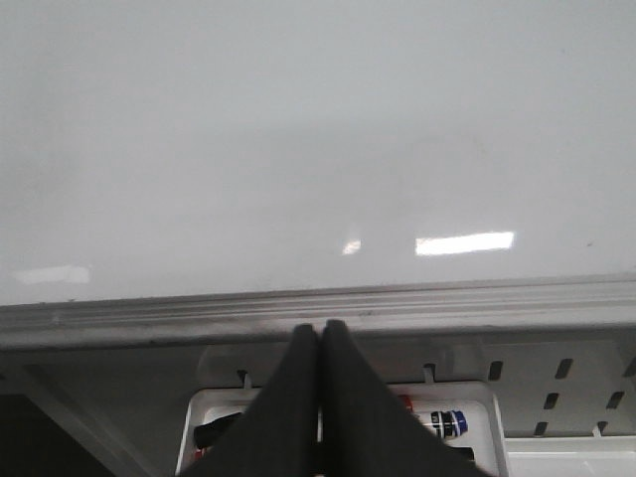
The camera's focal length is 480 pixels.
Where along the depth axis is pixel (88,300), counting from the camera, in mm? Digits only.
210
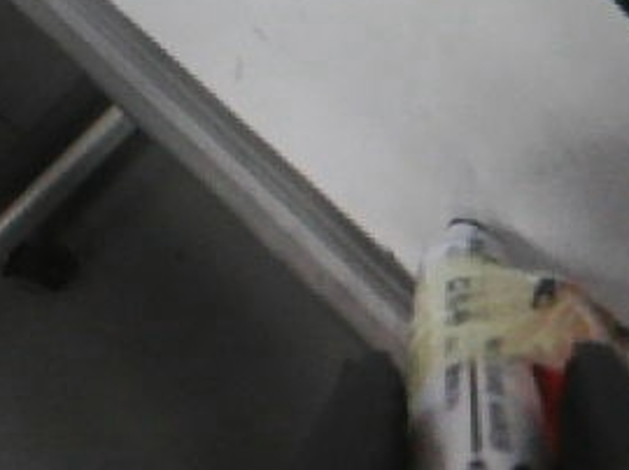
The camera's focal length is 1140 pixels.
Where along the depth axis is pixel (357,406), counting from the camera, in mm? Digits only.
102
